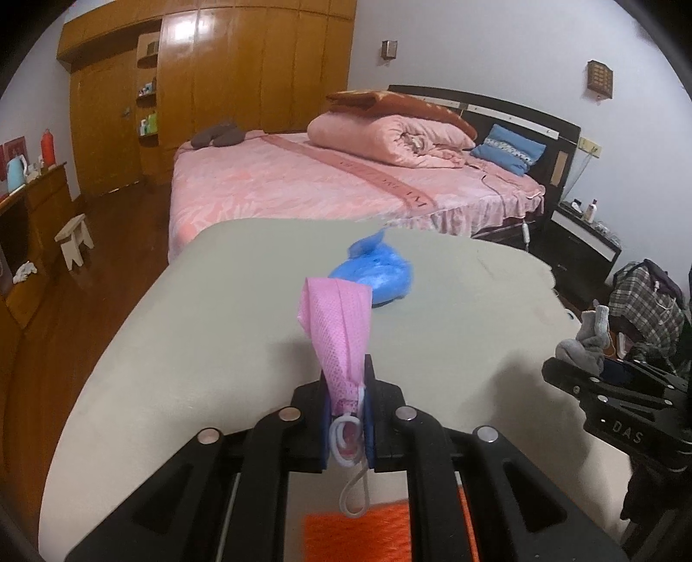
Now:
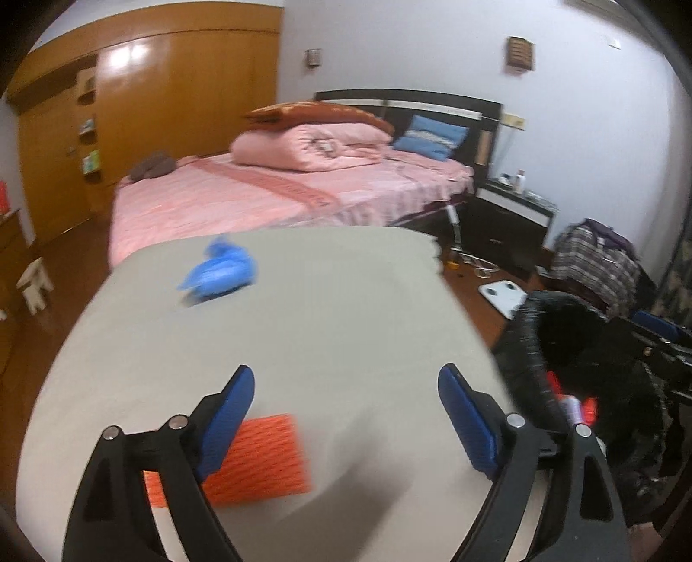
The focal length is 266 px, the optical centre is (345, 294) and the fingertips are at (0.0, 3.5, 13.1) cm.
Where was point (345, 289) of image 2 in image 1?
[506, 319]
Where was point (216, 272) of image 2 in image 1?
[376, 278]
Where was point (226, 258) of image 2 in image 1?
[382, 262]
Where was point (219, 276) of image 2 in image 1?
[380, 283]
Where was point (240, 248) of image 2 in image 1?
[397, 249]
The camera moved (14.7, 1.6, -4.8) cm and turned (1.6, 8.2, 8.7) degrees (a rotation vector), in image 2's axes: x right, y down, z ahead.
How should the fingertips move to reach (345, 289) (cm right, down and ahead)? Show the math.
Match in image 1: (506, 319)
Lens distortion: too large to triangulate
Estimated depth ≈ 33.5 cm
Right of the camera = (x − centre x) × depth / focal length = (345 − 345) × 33.5 / 266 = 0.0 cm
Down from the camera = (y − centre y) × depth / focal length = (289 − 294) × 33.5 / 266 = -0.6 cm
Offset = (right, down, depth) − fingertips = (0.0, -0.6, 33.5) − (0.0, 3.5, 13.1) = (0.0, -4.1, 20.4) cm
Between the fingers? no
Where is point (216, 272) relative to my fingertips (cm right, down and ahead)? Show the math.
Match in image 1: (376, 278)
Lens distortion: too large to triangulate
Estimated depth ≈ 29.2 cm
Right of the camera ≈ -15.6 cm
Down from the camera ≈ -2.7 cm
Offset = (right, down, depth) − fingertips = (-15.6, -2.7, 29.2) − (0.0, 3.5, 13.1) = (-15.6, -6.2, 16.1) cm
Between the fingers? no
